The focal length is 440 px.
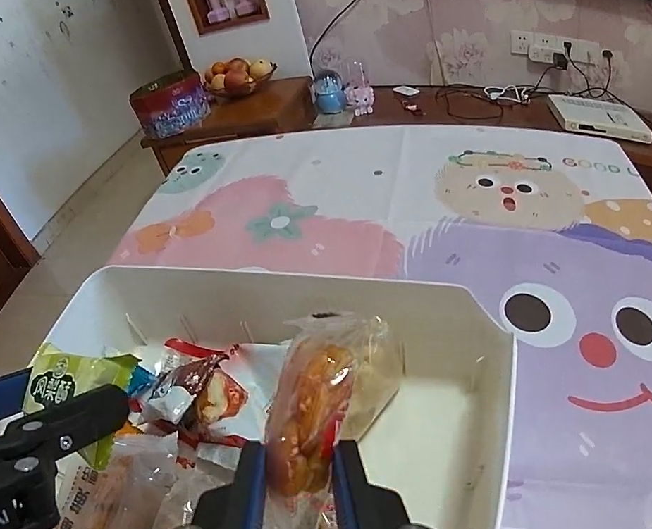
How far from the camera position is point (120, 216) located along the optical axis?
1.978 meters

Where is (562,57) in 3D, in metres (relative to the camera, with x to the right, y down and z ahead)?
(0.826, -0.766, 1.235)

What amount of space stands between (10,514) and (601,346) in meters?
0.363

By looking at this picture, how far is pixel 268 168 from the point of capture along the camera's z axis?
567 millimetres

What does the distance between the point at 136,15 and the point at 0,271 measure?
76.67 inches

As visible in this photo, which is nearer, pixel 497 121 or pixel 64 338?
pixel 64 338

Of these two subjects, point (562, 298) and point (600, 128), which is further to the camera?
point (600, 128)

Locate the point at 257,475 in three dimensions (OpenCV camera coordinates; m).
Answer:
(-0.016, 0.049, 0.092)

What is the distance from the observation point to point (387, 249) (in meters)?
0.404

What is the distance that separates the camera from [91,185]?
7.468ft

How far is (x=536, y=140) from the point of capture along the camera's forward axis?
0.528 meters

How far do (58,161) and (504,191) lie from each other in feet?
7.830

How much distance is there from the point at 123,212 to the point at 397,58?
146.9 cm

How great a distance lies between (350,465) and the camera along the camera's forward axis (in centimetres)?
9.9

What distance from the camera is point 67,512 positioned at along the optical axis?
0.191 m

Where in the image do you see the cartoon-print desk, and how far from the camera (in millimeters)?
[612,420], 240 millimeters

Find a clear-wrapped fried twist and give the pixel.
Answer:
(307, 412)

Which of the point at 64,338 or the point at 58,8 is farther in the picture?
the point at 58,8

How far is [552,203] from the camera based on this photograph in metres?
0.421
